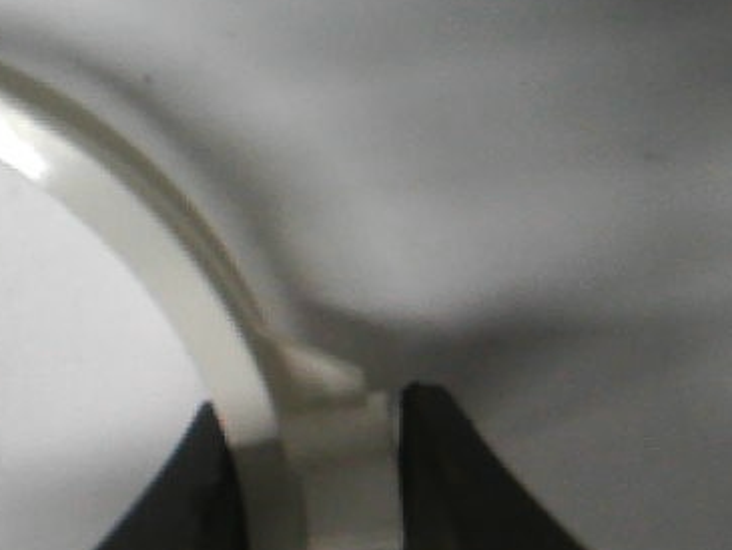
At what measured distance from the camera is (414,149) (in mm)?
130

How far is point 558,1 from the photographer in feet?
0.417

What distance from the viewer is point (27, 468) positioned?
13.7 centimetres

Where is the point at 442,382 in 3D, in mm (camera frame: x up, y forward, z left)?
(-14, 136, -10)

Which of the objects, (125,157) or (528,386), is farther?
(528,386)

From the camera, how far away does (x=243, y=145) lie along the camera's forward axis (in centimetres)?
12.9

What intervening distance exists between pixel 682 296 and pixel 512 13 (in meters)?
0.044

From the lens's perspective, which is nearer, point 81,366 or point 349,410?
point 349,410

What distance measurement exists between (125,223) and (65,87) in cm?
3.6

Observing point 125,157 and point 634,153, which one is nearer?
point 125,157

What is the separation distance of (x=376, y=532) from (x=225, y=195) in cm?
5.3

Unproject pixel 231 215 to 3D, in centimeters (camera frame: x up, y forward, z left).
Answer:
(0.8, 13.0, 1.8)

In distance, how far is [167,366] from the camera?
0.439ft

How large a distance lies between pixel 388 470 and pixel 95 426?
0.184ft

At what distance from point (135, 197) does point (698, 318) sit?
3.07 inches

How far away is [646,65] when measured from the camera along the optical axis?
5.09 inches

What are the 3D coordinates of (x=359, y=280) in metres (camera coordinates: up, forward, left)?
(-0.001, 0.133, 0.001)

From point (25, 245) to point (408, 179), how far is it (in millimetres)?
52

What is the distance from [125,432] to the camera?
136 millimetres

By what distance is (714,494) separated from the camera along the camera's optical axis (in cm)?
14.0

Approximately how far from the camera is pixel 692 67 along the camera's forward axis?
0.425ft
